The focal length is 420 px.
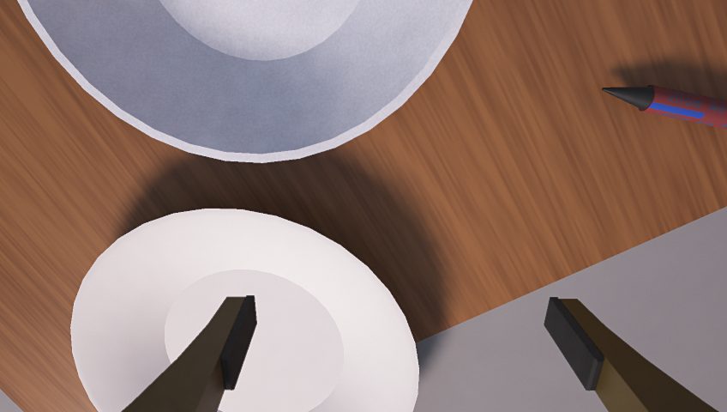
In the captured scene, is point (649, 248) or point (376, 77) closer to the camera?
point (376, 77)

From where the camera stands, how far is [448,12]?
4.82 inches

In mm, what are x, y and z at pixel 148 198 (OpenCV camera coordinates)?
(-89, -3, 174)

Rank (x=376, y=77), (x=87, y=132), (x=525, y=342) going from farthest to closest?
(x=525, y=342)
(x=87, y=132)
(x=376, y=77)

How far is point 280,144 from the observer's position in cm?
13.9

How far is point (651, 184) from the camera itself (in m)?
0.158

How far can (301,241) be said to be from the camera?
15.8 centimetres

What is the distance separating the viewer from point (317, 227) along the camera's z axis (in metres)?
0.173

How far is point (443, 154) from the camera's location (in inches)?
6.29

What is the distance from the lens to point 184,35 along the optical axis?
0.147m

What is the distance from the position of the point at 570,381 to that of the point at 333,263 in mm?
125

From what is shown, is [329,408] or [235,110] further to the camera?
[329,408]

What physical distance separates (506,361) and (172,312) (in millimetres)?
151

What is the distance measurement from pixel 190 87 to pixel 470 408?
18.5 centimetres

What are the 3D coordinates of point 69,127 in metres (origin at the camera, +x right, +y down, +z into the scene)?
(-0.116, -0.031, 0.166)

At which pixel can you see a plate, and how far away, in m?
[301,306], 0.182 m

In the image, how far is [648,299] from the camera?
0.576 feet
